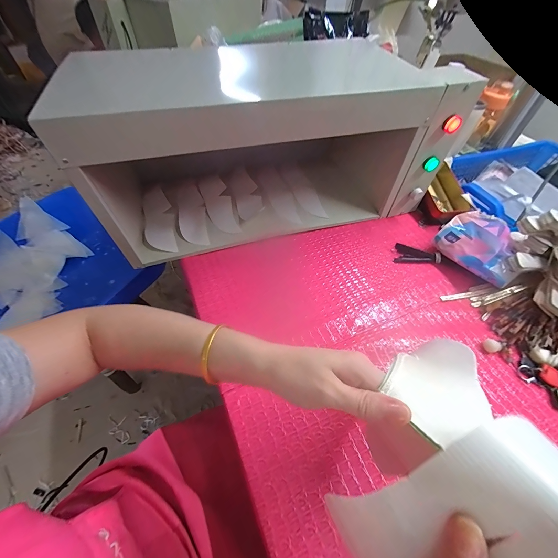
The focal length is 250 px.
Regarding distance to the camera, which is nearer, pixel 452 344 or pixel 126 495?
pixel 452 344

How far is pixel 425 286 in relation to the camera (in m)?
0.507

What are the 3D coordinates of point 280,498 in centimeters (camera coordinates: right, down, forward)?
(0.2, 26.7, 31.0)

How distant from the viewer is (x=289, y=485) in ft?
1.039

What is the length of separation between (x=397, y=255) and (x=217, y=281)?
1.282 feet

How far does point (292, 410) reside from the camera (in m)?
0.365

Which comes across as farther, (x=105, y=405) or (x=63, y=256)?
(x=105, y=405)

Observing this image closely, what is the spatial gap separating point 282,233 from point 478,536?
1.735 feet

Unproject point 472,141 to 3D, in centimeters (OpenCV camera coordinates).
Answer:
(57.1, -40.5, 75.2)

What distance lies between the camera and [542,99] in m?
0.706

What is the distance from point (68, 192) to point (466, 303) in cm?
122.7

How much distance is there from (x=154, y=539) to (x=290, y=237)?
1.740ft

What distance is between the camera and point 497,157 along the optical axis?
0.779 metres

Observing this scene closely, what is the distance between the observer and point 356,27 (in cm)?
76.8

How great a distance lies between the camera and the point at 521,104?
0.725 metres

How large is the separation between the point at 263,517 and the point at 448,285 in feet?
1.624

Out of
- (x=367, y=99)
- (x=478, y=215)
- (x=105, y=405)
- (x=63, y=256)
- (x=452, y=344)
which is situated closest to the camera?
(x=452, y=344)

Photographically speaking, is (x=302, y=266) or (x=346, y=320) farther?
(x=302, y=266)

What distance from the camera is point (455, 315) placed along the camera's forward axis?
1.539 feet

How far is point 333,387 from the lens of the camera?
0.168 m

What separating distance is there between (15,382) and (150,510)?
0.938ft

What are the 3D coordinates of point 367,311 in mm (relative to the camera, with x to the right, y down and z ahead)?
(162, 60, 466)

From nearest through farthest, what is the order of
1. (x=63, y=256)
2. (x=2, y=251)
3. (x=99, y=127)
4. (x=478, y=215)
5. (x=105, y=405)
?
(x=99, y=127), (x=478, y=215), (x=2, y=251), (x=63, y=256), (x=105, y=405)
